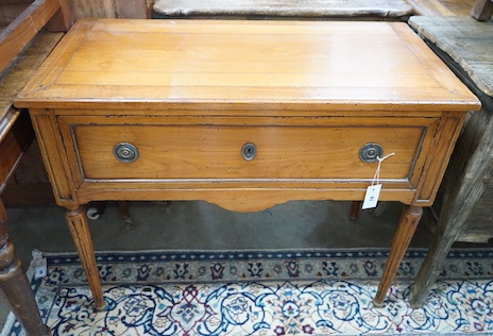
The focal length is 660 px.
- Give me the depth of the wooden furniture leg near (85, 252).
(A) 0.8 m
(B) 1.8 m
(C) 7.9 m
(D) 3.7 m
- (B) 1.8 m
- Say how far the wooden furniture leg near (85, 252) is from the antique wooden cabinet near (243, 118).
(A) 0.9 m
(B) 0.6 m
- (B) 0.6 m
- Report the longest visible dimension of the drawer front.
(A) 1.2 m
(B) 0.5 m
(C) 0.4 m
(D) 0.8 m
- (D) 0.8 m
